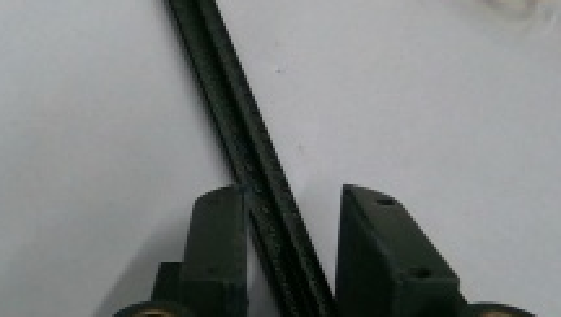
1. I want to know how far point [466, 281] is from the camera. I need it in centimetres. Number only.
12.1
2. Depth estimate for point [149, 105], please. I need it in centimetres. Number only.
12.8
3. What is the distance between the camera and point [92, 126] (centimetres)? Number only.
12.3
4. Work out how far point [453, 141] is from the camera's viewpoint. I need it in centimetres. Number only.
13.9
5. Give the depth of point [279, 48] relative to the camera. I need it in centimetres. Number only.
14.4
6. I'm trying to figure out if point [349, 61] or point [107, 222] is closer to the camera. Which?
point [107, 222]
